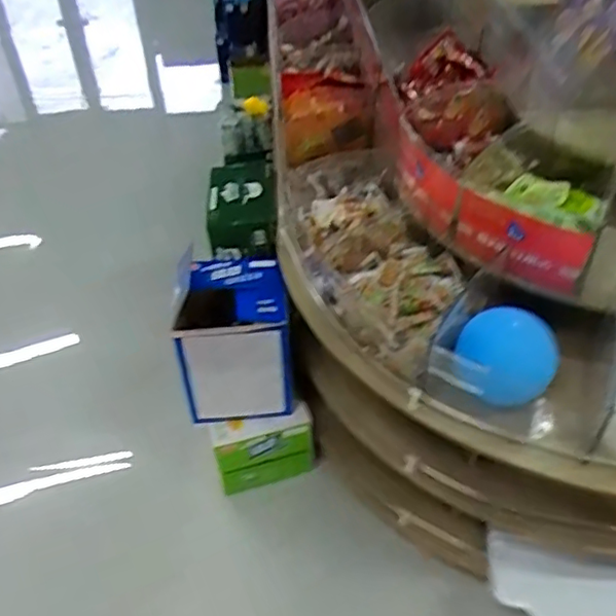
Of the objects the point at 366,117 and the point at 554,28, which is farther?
the point at 366,117

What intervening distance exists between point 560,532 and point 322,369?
63.0 cm

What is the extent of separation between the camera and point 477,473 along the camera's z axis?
1318 mm

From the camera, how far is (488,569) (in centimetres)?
138.0

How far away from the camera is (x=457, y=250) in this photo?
1267 millimetres

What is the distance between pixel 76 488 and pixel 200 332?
798 mm

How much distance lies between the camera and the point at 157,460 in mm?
1620

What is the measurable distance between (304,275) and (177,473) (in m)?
0.63

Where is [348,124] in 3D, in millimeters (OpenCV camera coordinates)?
(109, -500, 1710)

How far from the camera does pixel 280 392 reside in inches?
59.84

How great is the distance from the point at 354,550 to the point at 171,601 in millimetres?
510

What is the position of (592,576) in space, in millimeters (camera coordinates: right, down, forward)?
(587, 553, 1288)

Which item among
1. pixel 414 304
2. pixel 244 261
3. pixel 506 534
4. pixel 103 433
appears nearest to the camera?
pixel 414 304

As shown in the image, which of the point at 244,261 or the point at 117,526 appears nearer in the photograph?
the point at 244,261

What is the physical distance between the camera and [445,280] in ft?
4.07

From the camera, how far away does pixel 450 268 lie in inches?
48.66

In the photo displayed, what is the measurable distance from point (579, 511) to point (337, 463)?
57.9 cm

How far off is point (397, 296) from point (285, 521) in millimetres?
769

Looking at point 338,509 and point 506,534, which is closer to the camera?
point 506,534

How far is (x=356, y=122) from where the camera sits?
5.653 ft

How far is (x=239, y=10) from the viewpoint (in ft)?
8.66

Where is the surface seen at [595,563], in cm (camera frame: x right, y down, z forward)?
(59.1, 52.3, 128.3)

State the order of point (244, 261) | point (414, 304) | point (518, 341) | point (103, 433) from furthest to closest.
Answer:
point (103, 433) > point (244, 261) > point (414, 304) > point (518, 341)
